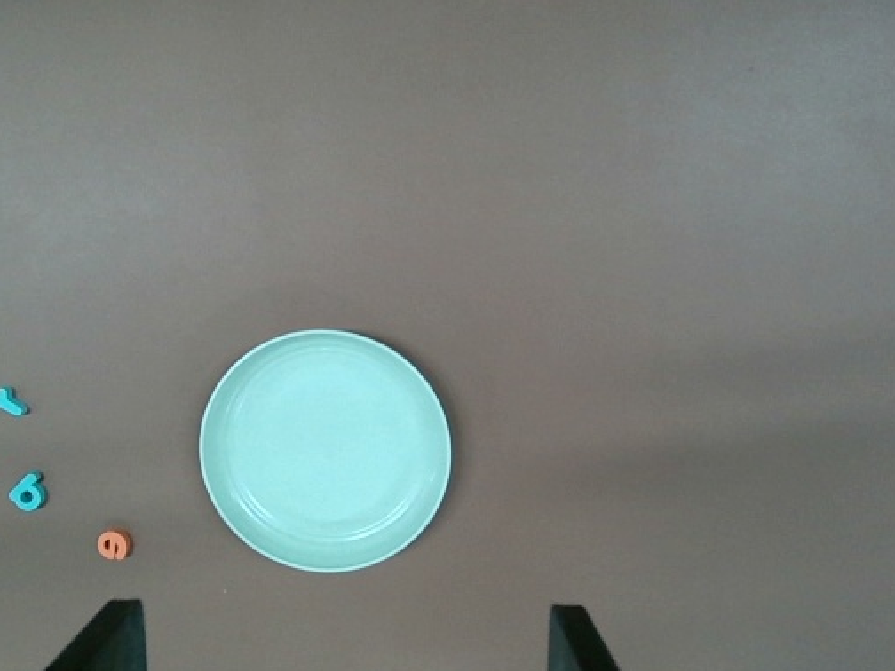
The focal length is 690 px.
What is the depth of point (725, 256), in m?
0.52
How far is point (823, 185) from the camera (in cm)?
50.9
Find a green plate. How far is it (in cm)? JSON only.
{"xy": [325, 451], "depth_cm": 56.1}
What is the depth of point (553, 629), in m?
0.14
